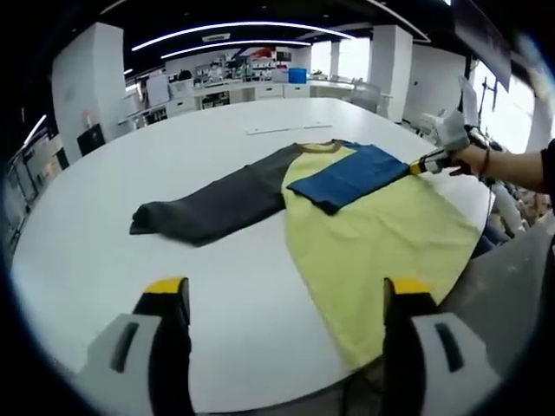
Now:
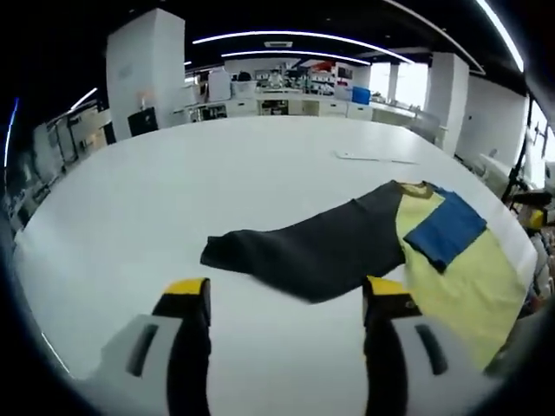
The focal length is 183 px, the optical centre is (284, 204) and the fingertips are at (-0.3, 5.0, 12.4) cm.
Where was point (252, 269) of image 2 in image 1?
[158, 229]
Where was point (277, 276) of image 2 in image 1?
[175, 231]
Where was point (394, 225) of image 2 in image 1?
[282, 178]
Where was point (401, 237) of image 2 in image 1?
[284, 187]
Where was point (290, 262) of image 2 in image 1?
[183, 218]
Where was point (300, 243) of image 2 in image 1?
[195, 204]
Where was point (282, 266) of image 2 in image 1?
[179, 223]
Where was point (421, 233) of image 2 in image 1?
[309, 180]
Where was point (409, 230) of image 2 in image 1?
[296, 180]
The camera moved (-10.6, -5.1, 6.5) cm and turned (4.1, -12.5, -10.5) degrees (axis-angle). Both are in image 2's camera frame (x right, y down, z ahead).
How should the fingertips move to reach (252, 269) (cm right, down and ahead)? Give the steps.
In image 1: (158, 229)
Lens distortion: too large to triangulate
Depth ≈ 20.0 cm
Right of the camera ≈ -3.7 cm
Down from the camera ≈ 7.6 cm
From the fingertips = (right, down, depth) - fingertips = (-3.7, 7.6, 20.0) - (-0.3, 5.0, 12.4) = (-3.4, 2.6, 7.6) cm
If I closed now, would that point be between the fingertips? no
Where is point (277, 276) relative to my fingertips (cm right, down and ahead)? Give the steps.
In image 1: (175, 231)
Lens distortion: too large to triangulate
Depth ≈ 19.3 cm
Right of the camera ≈ -0.8 cm
Down from the camera ≈ 8.1 cm
From the fingertips = (right, down, depth) - fingertips = (-0.8, 8.1, 19.3) - (-0.3, 5.0, 12.4) = (-0.5, 3.1, 6.9) cm
If I closed now, would that point be between the fingertips? no
